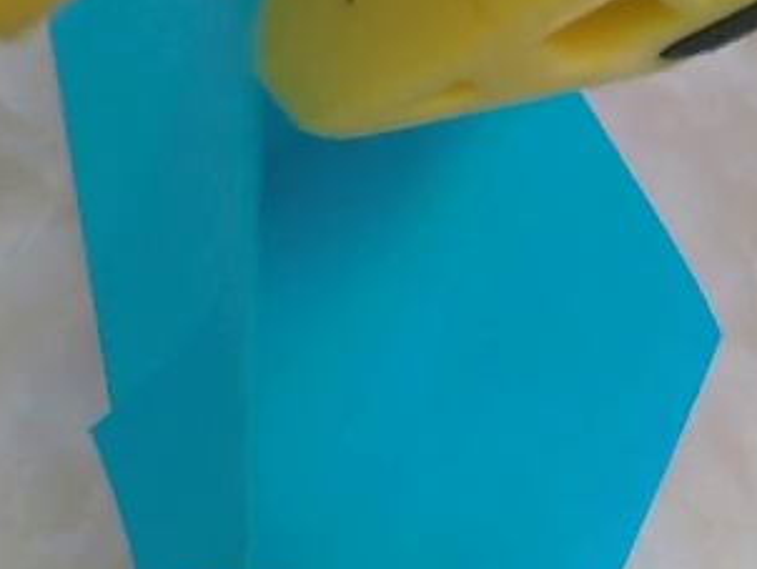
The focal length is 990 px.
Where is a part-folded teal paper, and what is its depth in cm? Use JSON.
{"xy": [404, 359], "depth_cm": 15.5}
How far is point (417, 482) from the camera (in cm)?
14.5
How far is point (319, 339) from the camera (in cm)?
15.6
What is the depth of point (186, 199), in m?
0.165
